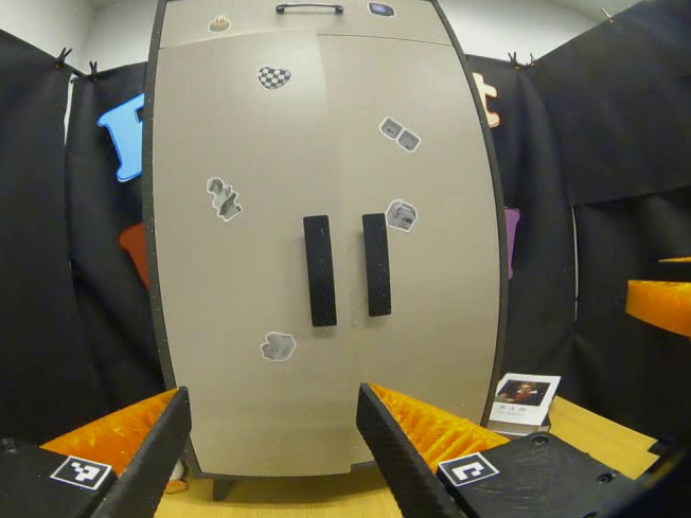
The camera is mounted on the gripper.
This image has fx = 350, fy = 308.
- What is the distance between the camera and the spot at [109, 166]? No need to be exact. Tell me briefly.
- Maybe 86 cm.
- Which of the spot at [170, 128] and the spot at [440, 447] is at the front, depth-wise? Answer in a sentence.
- The spot at [440, 447] is nearer the lens.
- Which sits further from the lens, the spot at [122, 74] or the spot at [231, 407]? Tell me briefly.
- Looks like the spot at [122, 74].
